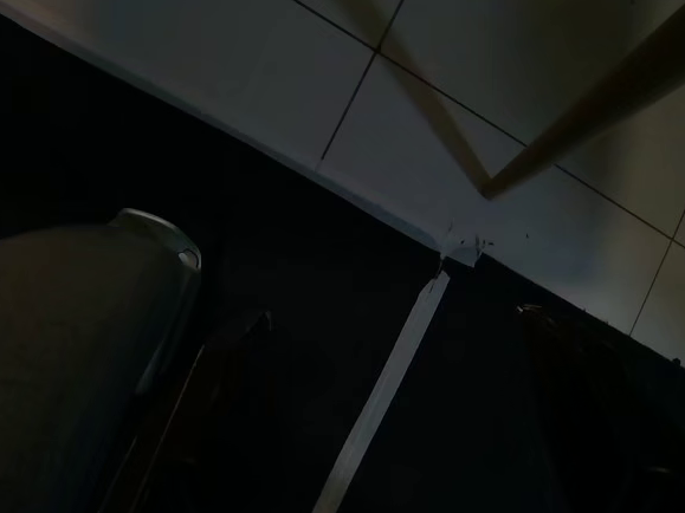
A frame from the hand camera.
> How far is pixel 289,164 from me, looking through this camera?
0.598 metres
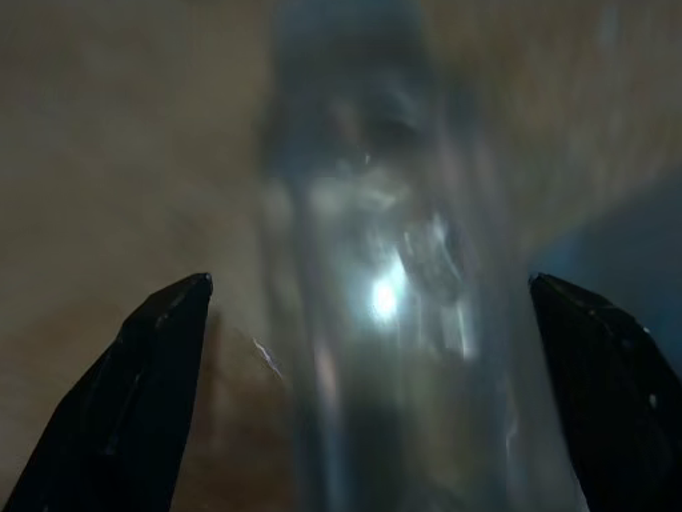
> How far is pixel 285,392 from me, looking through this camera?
0.139 metres
